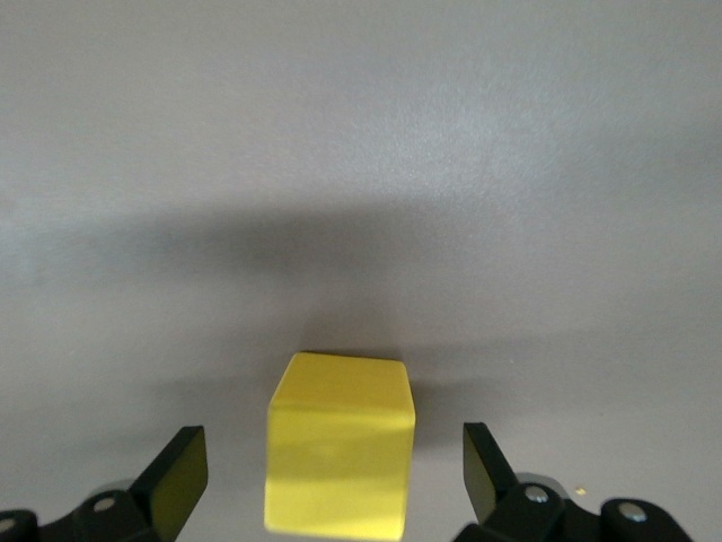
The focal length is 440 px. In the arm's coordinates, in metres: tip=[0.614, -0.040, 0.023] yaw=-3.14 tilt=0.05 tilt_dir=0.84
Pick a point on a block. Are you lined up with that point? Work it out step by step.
Block: pixel (337, 452)
Spot straight below the gripper: (335, 431)
Offset right in the picture ≈ 0.003 m
Offset up in the picture ≈ 0.004 m
Picture right, in the arm's axes = (cos(yaw), sin(yaw)) = (cos(-3.14), sin(-3.14)) = (-1.000, -0.002)
Picture up, in the arm's axes = (-sin(yaw), cos(yaw)) = (0.002, -1.000)
Move = offset right × picture right + offset up × picture up = 0.003 × (-1.000, -0.002) + 0.004 × (0.002, -1.000) = (-0.003, -0.004) m
Goal = tip + move = (0.614, -0.040) + (-0.003, -0.004) = (0.611, -0.044) m
Length of the move = √((-0.003)² + (-0.004)²) = 0.005 m
Lined up (within 0.02 m)? 0.005 < 0.02, so yes
